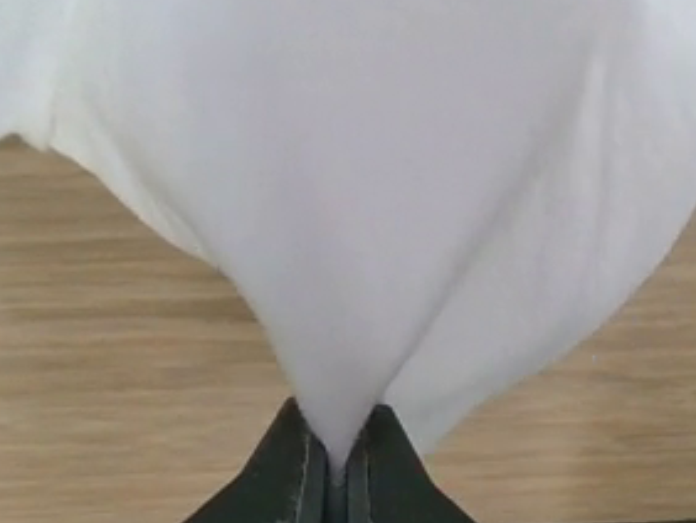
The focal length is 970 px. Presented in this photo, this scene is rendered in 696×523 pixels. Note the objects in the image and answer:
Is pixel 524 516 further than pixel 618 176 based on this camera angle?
Yes

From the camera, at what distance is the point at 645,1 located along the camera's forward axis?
0.23m

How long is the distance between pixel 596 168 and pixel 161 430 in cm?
13.0

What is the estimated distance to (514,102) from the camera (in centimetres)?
23.5

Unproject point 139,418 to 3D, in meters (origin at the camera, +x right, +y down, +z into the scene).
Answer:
(-0.055, 0.042, 0.254)

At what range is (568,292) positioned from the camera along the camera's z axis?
0.794 ft

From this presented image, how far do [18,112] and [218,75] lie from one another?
5.0 centimetres

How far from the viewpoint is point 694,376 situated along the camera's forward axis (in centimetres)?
25.6

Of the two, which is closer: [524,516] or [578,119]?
[578,119]

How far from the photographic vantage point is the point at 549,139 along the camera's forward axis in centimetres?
23.5

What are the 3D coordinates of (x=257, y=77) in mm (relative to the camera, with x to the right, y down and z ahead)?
(-21, -44, 234)

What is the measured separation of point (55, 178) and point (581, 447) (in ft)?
0.51

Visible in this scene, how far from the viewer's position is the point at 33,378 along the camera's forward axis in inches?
9.90

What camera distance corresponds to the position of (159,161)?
0.24 meters

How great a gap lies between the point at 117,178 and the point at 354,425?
134 millimetres

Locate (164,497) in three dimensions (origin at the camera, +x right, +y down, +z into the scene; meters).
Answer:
(-0.050, 0.064, 0.258)

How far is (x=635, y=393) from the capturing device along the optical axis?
0.26m

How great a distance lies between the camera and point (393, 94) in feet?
0.77

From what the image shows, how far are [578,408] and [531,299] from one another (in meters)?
0.04

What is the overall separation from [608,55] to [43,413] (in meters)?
0.17
